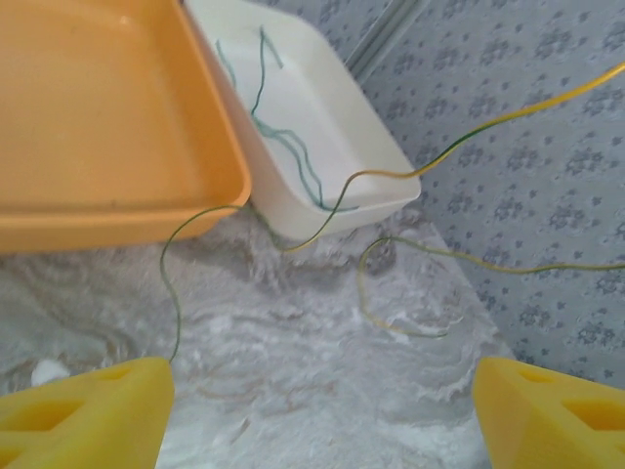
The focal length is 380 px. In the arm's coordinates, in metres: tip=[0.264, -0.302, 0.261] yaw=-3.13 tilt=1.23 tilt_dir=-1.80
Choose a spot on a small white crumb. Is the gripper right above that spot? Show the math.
Small white crumb: pixel (49, 370)
Spot straight below the gripper: below the picture
Gap right in the picture ~ -0.064 m
Gap up in the picture ~ 0.065 m
Picture right, in the arm's axes = (cos(yaw), sin(yaw)) = (cos(-3.13), sin(-3.13)) = (-1.000, -0.012)
Picture up, in the arm's axes = (-sin(yaw), cos(yaw)) = (0.012, -1.000)
Move = gap right * picture right + gap up * picture up = -0.064 * (-1.000, -0.012) + 0.065 * (0.012, -1.000) = (0.065, -0.064) m
Goal = tip + move = (0.264, -0.302) + (0.065, -0.064) = (0.329, -0.366) m
Distance to move = sqrt(0.065**2 + (-0.064)**2) = 0.091 m
Lined up (within 0.02 m)? 0.091 >= 0.02, so no
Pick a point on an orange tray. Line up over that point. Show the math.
Orange tray: pixel (120, 146)
Spot straight below the gripper: below the picture
Gap right in the picture ~ -0.093 m
Gap up in the picture ~ 0.283 m
Picture right, in the arm's axes = (cos(yaw), sin(yaw)) = (cos(-3.13), sin(-3.13)) = (-1.000, -0.012)
Picture up, in the arm's axes = (-sin(yaw), cos(yaw)) = (0.012, -1.000)
Move = gap right * picture right + gap up * picture up = -0.093 * (-1.000, -0.012) + 0.283 * (0.012, -1.000) = (0.096, -0.282) m
Goal = tip + move = (0.264, -0.302) + (0.096, -0.282) = (0.360, -0.584) m
Distance to move = sqrt(0.096**2 + (-0.282)**2) = 0.298 m
Lined up before moving (within 0.02 m)? 0.298 >= 0.02, so no
